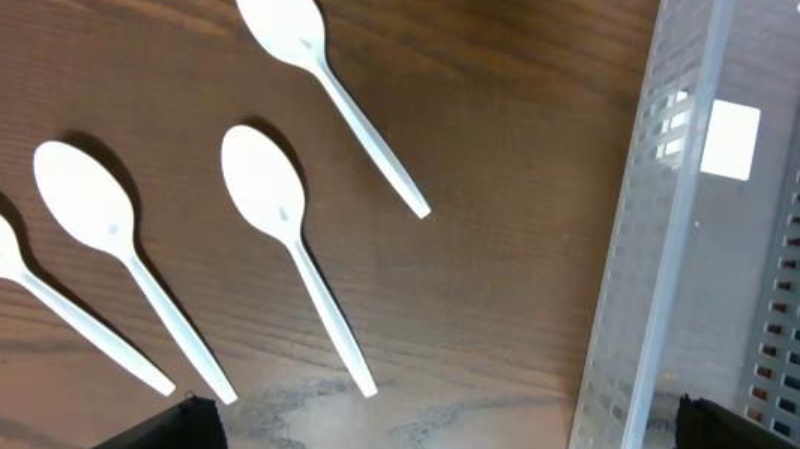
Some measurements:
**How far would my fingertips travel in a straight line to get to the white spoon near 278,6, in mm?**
253

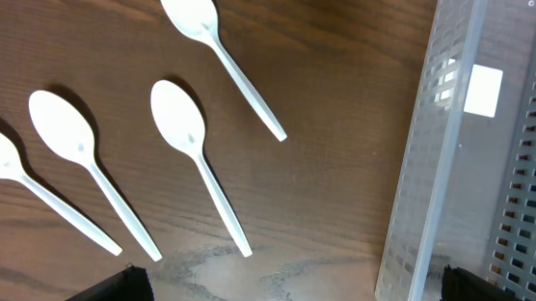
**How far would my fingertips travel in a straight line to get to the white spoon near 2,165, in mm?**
289

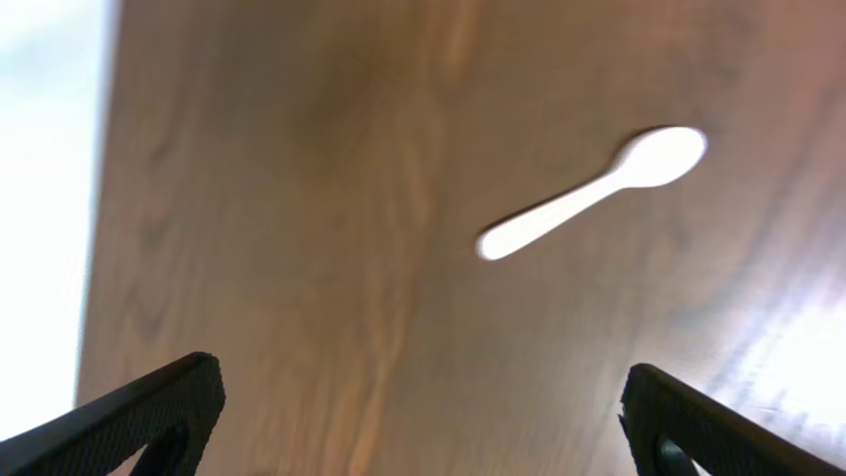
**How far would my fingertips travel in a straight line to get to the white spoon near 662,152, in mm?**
262

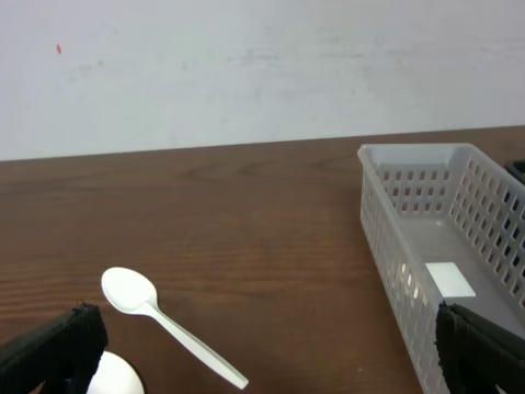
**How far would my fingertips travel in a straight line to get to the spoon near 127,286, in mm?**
262

